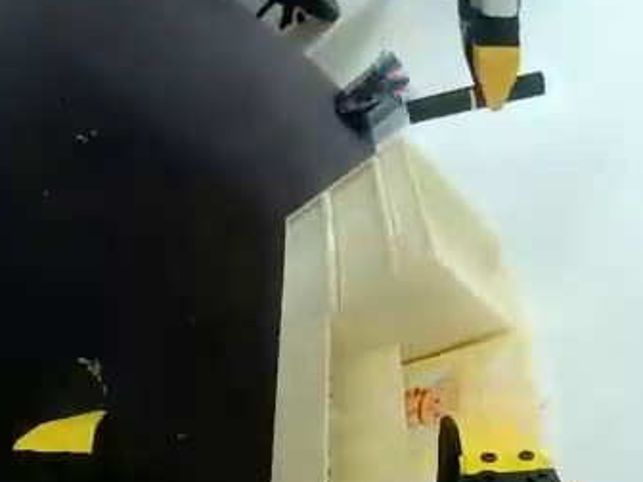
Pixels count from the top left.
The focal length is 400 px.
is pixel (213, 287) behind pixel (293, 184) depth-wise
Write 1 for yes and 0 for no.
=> 0
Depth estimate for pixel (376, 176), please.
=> ~33.3 centimetres
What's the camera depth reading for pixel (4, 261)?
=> ~17.9 centimetres
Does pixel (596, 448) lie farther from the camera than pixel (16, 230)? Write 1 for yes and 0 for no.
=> 1
